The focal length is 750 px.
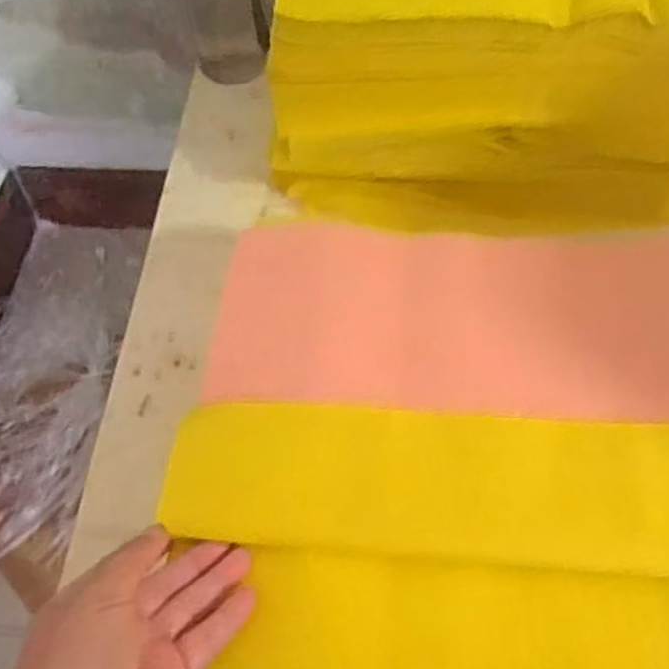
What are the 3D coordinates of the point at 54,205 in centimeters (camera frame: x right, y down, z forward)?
(-43.2, -20.1, 116.1)

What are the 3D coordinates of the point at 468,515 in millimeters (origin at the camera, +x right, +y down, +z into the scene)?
(72, 96, 404)

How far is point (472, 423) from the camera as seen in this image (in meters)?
0.42

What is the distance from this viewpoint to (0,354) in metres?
1.04

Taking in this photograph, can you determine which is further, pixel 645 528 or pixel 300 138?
pixel 300 138

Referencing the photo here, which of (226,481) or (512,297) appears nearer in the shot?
(226,481)

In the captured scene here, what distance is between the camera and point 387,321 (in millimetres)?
477

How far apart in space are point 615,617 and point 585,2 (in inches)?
14.59

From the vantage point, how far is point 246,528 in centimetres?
40.3

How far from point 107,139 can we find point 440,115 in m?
0.66

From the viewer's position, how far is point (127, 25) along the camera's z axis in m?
0.91

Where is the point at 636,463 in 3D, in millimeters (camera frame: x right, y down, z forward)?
(164, 70, 408)

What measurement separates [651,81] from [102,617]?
47.7 cm

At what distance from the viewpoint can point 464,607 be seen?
39.1cm

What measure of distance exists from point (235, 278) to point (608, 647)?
304 millimetres

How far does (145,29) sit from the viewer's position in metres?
0.91

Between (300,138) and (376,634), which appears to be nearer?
(376,634)

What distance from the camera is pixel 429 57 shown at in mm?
508

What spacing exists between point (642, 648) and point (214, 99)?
0.59 meters

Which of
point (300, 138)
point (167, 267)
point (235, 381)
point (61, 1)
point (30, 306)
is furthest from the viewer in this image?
point (30, 306)

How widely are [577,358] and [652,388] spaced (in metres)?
0.05

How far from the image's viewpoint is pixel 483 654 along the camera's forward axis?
0.39 metres

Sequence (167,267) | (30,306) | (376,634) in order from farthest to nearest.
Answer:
1. (30,306)
2. (167,267)
3. (376,634)
